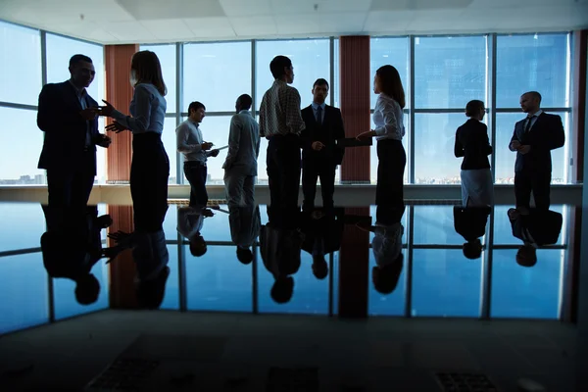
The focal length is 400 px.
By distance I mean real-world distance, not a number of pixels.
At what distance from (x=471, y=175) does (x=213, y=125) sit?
7.92 metres

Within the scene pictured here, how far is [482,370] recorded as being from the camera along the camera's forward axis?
0.39m

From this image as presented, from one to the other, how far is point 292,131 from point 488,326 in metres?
3.24

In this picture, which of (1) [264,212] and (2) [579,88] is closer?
(1) [264,212]

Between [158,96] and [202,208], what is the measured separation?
40.6 inches

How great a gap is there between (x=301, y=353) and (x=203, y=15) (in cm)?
950

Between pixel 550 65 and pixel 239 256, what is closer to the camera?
pixel 239 256

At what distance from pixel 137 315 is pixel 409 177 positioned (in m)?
10.5

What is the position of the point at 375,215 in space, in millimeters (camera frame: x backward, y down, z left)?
(-2527, 119, -512)

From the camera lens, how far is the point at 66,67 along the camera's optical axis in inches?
404

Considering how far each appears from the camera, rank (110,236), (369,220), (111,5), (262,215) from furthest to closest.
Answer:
(111,5) > (262,215) > (369,220) > (110,236)

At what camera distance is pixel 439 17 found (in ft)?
29.2

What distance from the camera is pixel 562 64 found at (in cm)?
1026

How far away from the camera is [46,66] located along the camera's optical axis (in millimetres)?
9859

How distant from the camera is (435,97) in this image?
10.4 m

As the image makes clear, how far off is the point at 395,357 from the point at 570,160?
465 inches

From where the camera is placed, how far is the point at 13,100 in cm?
942

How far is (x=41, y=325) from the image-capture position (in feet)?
1.76

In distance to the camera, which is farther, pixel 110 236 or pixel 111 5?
pixel 111 5

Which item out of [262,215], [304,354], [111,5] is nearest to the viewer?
[304,354]

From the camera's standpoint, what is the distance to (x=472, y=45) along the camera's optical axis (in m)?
10.3

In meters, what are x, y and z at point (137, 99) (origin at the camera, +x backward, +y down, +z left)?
(-2.75, -0.66, 1.06)

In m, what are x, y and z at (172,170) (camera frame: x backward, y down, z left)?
(-11.12, -0.71, 3.33)
